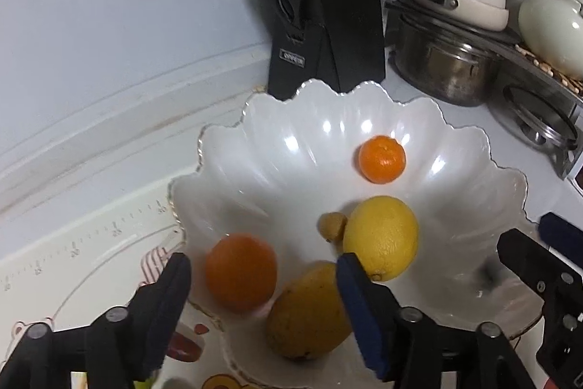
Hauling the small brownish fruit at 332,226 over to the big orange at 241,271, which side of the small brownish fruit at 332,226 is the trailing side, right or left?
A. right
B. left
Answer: A.
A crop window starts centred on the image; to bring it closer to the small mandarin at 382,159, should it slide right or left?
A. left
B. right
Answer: B.
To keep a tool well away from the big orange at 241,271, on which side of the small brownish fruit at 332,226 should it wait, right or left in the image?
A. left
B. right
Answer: B.
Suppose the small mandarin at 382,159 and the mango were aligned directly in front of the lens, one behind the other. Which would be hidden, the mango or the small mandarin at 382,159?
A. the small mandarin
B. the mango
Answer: A.
